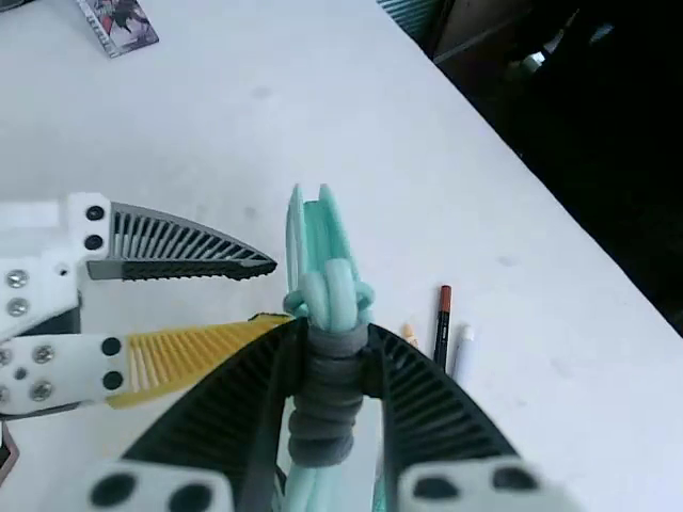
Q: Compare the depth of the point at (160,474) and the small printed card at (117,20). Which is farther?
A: The small printed card at (117,20) is further.
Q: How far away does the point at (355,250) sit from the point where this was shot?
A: 16.5 inches, roughly.
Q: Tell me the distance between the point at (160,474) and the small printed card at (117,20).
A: Close to 18.6 inches.
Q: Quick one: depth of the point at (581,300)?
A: 18.2 inches from the camera.
